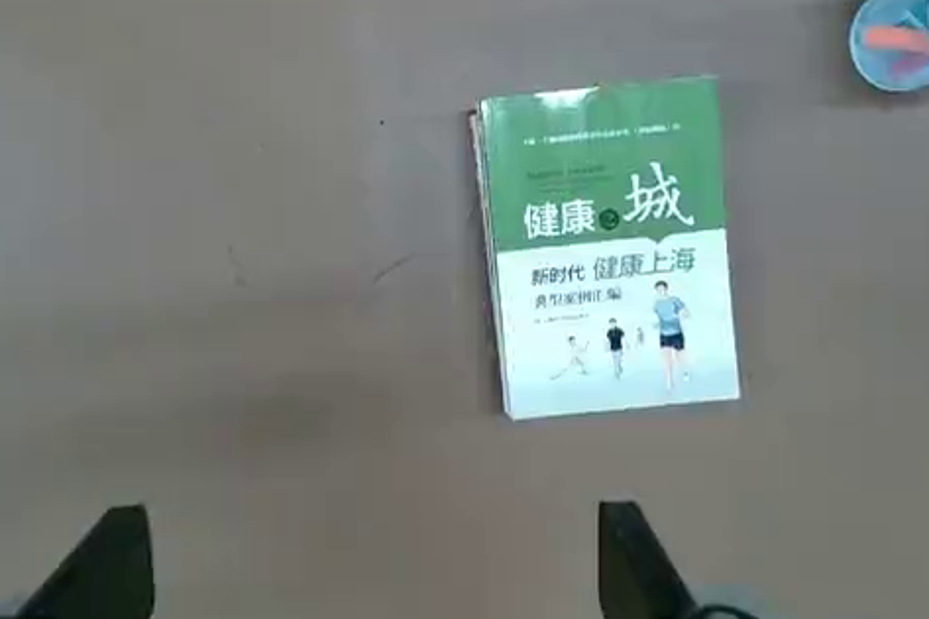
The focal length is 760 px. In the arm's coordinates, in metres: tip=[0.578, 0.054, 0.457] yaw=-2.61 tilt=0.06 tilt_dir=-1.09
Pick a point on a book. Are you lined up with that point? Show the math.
Book: at (598, 177)
Going straight down, the gripper lands at: (413, 280)
Gap right in the picture ≈ 0.138 m
Gap up in the picture ≈ 0.078 m
Picture right, in the arm's axes = (cos(yaw), sin(yaw)) = (cos(-2.61), sin(-2.61)) = (-0.862, -0.507)
Picture up, in the arm's axes = (-sin(yaw), cos(yaw)) = (0.507, -0.862)
Move = gap right × picture right + gap up × picture up = 0.138 × (-0.862, -0.507) + 0.078 × (0.507, -0.862) = (-0.079, -0.137) m
Goal = tip + move = (0.578, 0.054) + (-0.079, -0.137) = (0.499, -0.083) m
Distance to move = √((-0.079)² + (-0.137)²) = 0.158 m
Lined up (within 0.02 m)? 0.158 ≥ 0.02, so no
